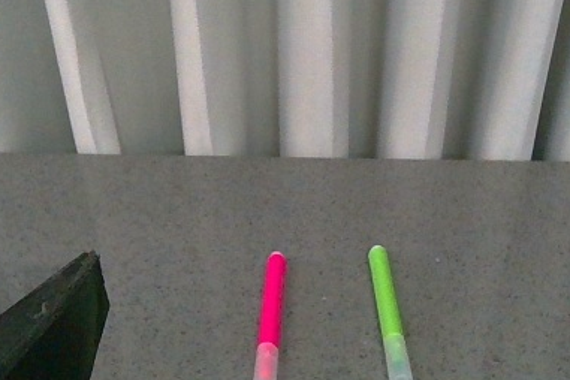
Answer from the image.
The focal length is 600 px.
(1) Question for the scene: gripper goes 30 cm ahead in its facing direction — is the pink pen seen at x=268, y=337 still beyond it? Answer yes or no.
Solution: No.
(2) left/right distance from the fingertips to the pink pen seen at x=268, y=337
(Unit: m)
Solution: left: 0.024
